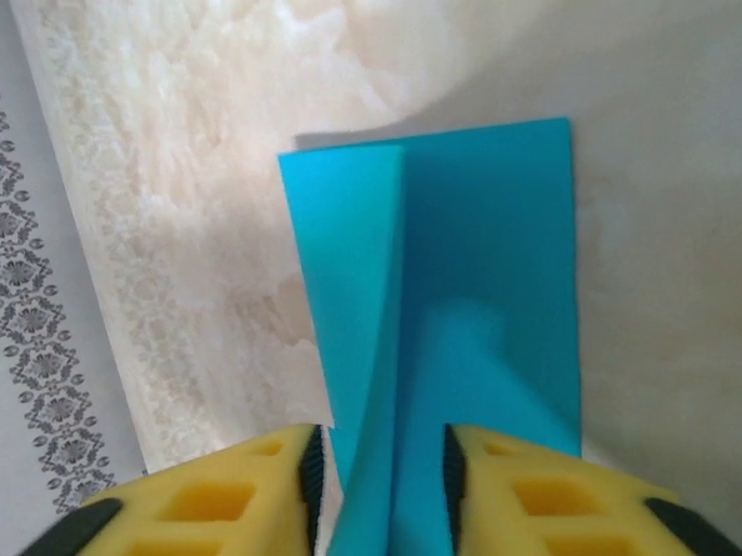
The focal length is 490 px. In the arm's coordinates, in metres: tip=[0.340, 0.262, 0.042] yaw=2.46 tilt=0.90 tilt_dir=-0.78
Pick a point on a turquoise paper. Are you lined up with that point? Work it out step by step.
Turquoise paper: pixel (435, 238)
Where the gripper would land, going straight down: (490, 386)
Error right in the image ≈ -0.018 m
Error up in the image ≈ 0.030 m
Image right, in the arm's axes = (cos(yaw), sin(yaw)) = (cos(2.46), sin(2.46)) = (-0.777, 0.630)
Image up, in the arm's axes = (-sin(yaw), cos(yaw)) = (-0.630, -0.777)
Move = error right · image right + error up · image up = -0.018 · (-0.777, 0.630) + 0.030 · (-0.630, -0.777) = (-0.005, -0.035) m
New position = tip + move = (0.340, 0.262) + (-0.005, -0.035) = (0.335, 0.227) m
Length of the move = √((-0.005)² + (-0.035)²) = 0.035 m
Lined up (within 0.02 m)? 0.035 ≥ 0.02, so no
